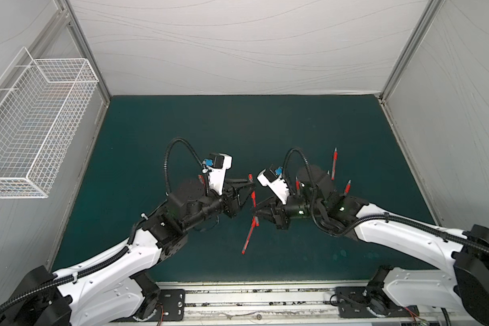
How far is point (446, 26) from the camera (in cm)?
93.1
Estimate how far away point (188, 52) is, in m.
1.093
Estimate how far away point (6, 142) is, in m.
0.682
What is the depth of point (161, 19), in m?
0.999
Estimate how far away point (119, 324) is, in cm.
72.4
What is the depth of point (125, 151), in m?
1.061
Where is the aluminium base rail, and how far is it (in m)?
(207, 304), 0.765 m
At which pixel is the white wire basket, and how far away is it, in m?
(18, 140), 0.700 m
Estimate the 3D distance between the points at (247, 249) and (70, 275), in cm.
50.3
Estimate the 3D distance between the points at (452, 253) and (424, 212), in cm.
55.8
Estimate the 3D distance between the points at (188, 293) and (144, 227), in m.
0.312
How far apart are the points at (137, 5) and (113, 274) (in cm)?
79.5
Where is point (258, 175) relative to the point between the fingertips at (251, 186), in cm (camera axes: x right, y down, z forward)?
1.8, -3.4, -2.3
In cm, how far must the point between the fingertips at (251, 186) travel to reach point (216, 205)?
12.0
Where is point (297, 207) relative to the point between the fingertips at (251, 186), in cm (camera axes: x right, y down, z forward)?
10.7, 3.7, -6.1
